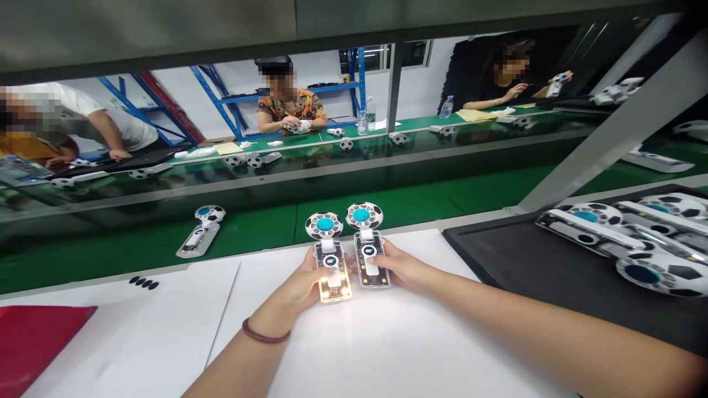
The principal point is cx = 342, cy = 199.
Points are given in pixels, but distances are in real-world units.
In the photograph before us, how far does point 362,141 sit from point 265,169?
0.650m

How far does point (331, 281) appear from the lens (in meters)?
0.257

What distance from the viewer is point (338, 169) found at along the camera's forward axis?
737 millimetres

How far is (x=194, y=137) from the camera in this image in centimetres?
300.9

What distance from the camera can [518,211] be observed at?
0.395 m

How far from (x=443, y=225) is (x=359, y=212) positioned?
218 mm

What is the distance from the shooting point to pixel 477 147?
0.731m

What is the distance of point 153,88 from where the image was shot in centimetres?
235.2

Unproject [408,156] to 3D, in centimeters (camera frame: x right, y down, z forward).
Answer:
(28.3, -24.5, 74.8)

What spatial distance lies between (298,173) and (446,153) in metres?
0.610

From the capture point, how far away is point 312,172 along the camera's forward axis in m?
0.722

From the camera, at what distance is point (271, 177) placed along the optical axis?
2.208 ft

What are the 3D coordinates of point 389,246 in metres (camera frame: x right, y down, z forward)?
(0.076, 0.102, 0.285)

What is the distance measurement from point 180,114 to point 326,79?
2.339m

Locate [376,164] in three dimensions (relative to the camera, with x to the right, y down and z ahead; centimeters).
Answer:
(14.5, -20.1, 74.5)

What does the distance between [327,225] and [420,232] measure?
20.4cm

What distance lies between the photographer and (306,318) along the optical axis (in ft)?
0.806
